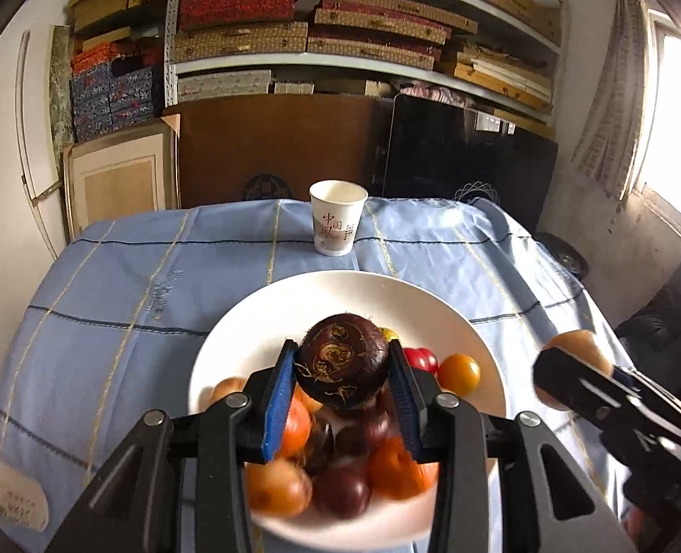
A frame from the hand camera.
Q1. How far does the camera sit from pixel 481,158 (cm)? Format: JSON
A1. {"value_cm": 106.8}

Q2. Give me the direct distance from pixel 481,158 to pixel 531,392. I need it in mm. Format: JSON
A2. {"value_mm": 1148}

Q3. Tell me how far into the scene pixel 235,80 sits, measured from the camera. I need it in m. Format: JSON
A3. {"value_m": 0.872}

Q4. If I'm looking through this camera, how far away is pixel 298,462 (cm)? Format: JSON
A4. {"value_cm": 14.5}

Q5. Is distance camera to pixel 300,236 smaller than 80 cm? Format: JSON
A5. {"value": true}

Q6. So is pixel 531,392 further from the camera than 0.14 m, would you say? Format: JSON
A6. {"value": true}

